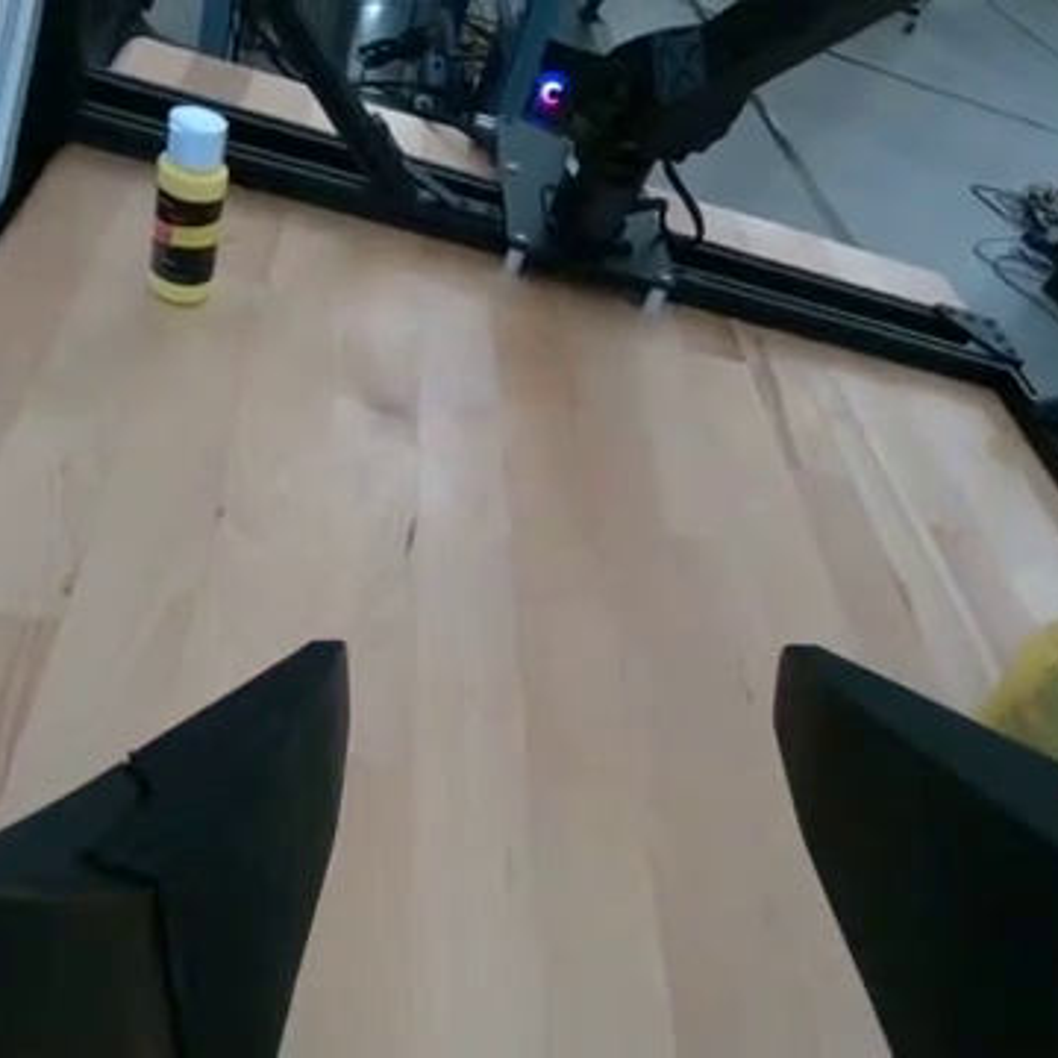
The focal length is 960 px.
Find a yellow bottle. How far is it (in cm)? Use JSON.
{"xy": [189, 171], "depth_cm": 47.3}
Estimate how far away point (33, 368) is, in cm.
45.6
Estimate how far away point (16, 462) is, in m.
0.412
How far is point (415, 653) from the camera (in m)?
0.408
